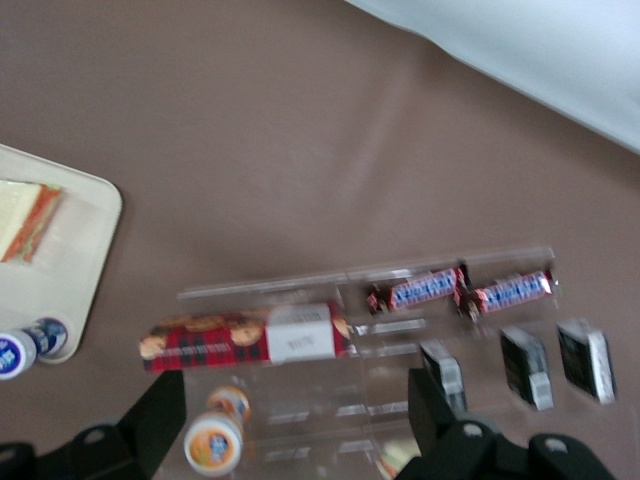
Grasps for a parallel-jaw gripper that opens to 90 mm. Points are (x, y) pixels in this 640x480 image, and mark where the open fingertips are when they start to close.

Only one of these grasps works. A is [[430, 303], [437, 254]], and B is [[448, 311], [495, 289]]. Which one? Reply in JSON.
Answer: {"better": "A", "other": "finger_hits_object"}

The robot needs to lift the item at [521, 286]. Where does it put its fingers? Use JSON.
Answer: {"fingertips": [[462, 320], [478, 276]]}

